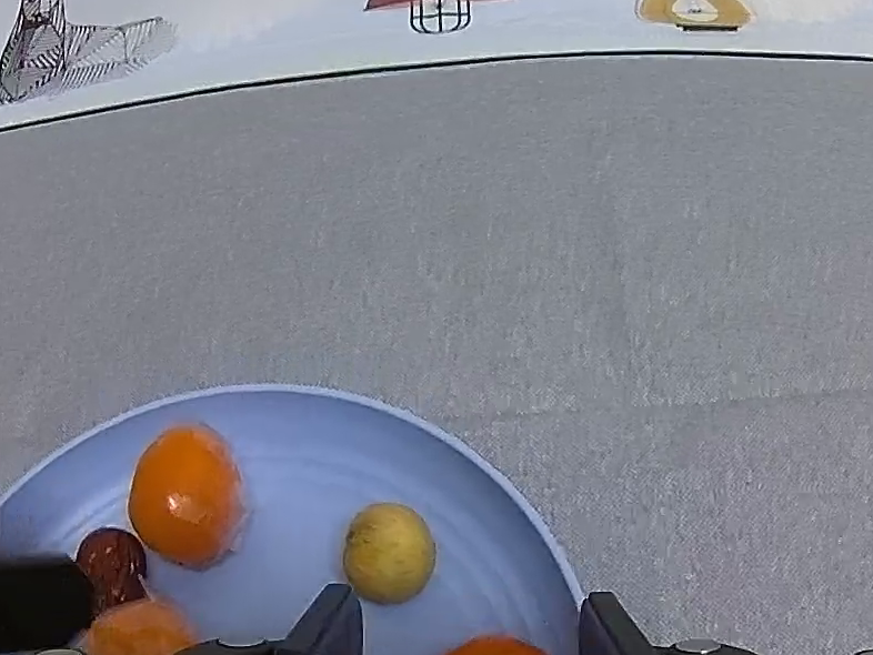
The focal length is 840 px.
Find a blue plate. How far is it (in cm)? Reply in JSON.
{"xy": [544, 545], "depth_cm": 21.2}
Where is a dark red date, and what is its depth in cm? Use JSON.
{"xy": [111, 557], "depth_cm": 22.8}
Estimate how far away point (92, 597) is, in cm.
15.7
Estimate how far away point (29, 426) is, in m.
0.281
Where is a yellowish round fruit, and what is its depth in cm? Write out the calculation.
Location: (391, 551)
Edges: (389, 502), (389, 604)
Span in the image = 604 - 502 = 102 px
Real span ≈ 2.8 cm
Distance from the camera = focal length · real span / span in the image = 840 · 2.8 / 102 = 23.1 cm
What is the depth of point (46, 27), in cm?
42.9
